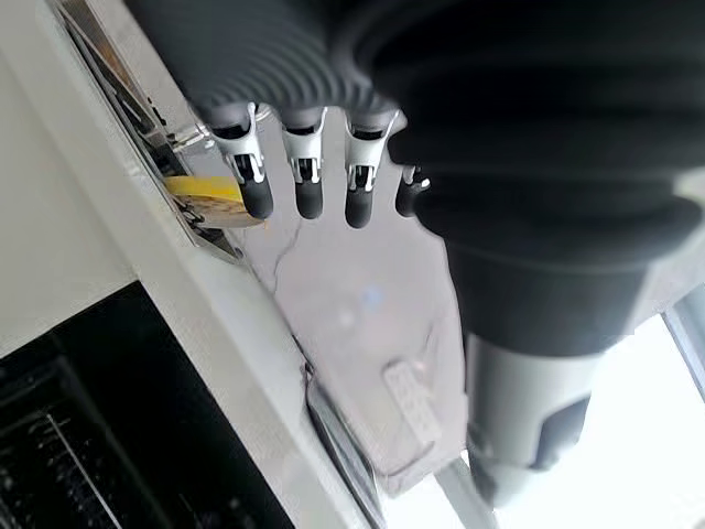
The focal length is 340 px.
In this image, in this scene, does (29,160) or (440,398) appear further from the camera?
(440,398)

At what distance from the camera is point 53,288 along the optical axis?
31.9 cm

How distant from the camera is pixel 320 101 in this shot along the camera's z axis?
2.95 inches

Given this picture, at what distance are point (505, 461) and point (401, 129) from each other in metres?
0.073

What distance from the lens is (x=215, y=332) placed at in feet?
0.992

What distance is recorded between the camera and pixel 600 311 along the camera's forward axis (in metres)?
0.056

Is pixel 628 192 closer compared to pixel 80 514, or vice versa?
pixel 628 192

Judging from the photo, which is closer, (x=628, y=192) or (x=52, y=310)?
(x=628, y=192)

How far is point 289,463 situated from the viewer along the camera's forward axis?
308 mm

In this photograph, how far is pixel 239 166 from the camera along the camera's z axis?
14.8 cm

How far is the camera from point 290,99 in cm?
7.5

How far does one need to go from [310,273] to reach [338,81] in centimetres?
80.3

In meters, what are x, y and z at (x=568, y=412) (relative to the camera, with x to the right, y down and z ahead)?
(0.043, 0.026, 0.068)

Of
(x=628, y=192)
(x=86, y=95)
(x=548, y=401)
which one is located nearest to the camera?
(x=628, y=192)

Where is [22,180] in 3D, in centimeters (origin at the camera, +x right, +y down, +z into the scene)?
(-30.7, -9.5, 31.5)

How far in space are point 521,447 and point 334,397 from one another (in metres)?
0.832

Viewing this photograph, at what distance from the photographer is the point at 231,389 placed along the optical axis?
0.990 feet

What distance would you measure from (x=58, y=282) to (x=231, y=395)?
0.638 ft

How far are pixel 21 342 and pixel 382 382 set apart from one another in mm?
709

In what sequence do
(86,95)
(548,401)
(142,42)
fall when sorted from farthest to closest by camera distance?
(142,42) > (86,95) > (548,401)

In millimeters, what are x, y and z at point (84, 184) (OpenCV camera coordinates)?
(-235, -85, 298)

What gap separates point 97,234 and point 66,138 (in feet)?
0.274

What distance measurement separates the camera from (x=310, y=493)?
0.310 meters
